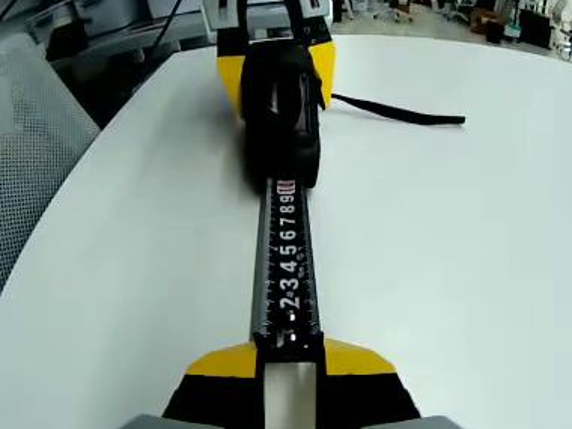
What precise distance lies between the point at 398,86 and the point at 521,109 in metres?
0.157

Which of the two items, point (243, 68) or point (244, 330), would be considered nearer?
point (244, 330)

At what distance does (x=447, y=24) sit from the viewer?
348.3cm

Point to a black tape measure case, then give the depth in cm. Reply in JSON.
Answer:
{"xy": [282, 115], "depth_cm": 17.5}

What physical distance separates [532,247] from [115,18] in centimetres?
148.4

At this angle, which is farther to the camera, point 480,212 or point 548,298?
point 480,212

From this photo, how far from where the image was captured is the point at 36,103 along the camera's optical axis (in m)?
0.243

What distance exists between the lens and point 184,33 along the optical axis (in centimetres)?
89.3

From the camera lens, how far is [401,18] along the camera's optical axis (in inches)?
142.09

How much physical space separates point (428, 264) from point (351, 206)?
0.061 metres

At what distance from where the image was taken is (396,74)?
13.70 inches

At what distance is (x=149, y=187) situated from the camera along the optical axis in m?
0.227

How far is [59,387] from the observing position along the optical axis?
11.8 cm

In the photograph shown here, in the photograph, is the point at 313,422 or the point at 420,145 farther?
the point at 420,145

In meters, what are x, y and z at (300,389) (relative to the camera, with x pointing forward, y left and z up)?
(0.123, -0.006, -0.076)

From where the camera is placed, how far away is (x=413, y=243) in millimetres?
173

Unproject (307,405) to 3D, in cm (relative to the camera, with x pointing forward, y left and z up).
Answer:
(11.7, -0.9, -8.1)

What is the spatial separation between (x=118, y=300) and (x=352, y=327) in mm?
127
